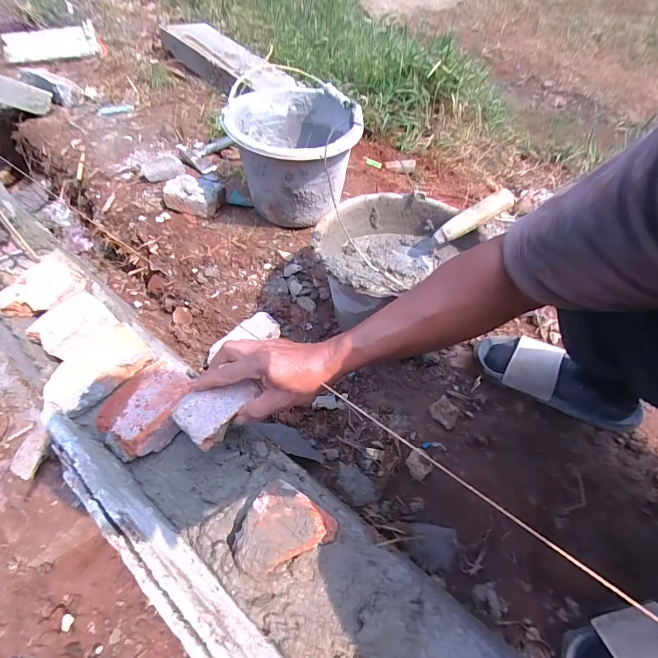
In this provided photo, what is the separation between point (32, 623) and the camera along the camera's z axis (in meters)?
0.303

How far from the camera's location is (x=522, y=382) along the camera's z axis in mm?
607

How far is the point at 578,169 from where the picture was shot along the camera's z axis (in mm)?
986

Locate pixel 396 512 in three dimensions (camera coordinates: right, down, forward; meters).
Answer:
(0.096, 0.260, 0.514)

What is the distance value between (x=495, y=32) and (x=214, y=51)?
57.37 inches

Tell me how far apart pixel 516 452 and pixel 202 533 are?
1.473 ft

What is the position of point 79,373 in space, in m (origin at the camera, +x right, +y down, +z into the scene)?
(-0.324, 0.058, 0.471)

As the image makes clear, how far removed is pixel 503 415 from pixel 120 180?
98.8 centimetres

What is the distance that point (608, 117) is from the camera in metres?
1.290

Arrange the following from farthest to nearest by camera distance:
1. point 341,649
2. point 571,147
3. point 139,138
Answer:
point 571,147 → point 139,138 → point 341,649

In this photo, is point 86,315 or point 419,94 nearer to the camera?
point 86,315

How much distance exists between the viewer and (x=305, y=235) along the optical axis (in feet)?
2.495

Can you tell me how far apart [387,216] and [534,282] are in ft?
1.303

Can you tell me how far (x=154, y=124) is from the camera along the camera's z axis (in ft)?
3.571

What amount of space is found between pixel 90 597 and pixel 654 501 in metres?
0.714

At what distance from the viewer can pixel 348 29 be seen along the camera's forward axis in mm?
1401

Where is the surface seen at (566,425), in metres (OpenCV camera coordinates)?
(0.395, 0.161, 0.604)

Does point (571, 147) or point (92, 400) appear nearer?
point (92, 400)

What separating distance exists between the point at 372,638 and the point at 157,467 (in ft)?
0.932

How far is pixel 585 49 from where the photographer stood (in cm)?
167.4

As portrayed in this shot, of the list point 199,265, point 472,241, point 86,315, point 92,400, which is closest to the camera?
point 92,400

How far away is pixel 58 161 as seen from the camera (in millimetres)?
1010

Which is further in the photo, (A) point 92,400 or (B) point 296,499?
(A) point 92,400
